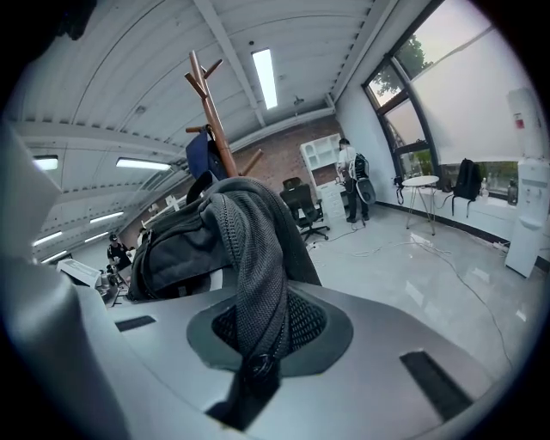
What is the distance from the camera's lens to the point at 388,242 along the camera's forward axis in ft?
4.333

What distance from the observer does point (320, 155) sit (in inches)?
108.97

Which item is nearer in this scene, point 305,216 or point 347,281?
point 347,281

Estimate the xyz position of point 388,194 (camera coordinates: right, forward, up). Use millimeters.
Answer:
(2314, 2139, 492)

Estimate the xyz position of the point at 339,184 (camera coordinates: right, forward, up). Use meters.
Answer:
(1.391, 2.592, 0.744)

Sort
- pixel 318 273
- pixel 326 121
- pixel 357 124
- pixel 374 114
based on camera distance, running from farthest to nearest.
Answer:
pixel 326 121 > pixel 357 124 > pixel 374 114 > pixel 318 273

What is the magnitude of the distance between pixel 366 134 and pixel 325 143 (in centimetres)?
94.7

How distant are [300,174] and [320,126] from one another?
4.584ft

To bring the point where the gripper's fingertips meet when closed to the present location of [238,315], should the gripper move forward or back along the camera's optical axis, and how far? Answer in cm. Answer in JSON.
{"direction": "back", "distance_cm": 3.5}

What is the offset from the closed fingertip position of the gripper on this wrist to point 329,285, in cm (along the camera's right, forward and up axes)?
(57.0, 108.1, -63.3)

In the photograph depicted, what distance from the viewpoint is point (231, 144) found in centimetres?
277.7

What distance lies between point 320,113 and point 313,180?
1.684m

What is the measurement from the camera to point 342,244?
177.6cm

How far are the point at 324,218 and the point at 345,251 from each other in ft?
4.833

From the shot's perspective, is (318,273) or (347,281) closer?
(347,281)

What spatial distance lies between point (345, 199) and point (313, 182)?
0.875 metres

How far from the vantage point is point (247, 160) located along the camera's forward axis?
10.469 feet

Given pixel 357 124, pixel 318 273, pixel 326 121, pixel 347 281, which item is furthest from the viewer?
pixel 326 121

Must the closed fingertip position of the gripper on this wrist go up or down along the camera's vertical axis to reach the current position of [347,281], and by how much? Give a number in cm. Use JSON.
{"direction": "down", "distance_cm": 57.7}

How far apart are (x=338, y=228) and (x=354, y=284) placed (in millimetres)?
1412

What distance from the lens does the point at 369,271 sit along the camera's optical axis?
3.601 feet

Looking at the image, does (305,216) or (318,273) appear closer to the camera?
(318,273)

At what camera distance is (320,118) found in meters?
2.767

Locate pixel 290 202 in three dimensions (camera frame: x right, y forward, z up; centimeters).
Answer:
(27.0, 212.4, 27.1)

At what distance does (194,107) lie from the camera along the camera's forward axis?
1503 millimetres

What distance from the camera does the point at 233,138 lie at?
303.6 cm

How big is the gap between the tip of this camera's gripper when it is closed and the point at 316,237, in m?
2.352
